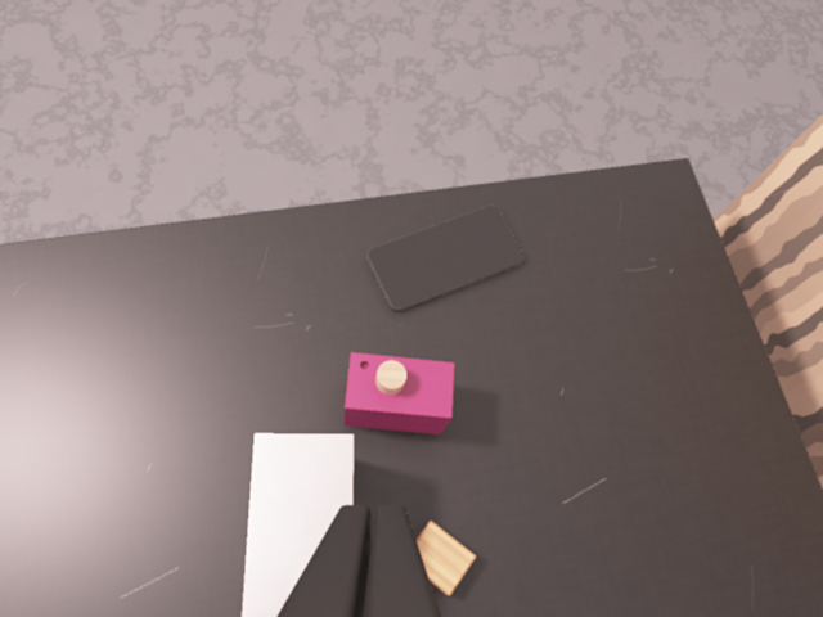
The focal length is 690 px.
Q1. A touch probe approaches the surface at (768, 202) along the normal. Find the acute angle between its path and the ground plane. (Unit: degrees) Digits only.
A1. 0

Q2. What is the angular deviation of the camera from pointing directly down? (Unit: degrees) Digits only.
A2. 23

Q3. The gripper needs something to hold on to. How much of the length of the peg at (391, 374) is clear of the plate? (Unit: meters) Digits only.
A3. 0.017

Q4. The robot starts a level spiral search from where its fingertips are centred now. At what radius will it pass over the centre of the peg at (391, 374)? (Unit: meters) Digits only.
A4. 0.144

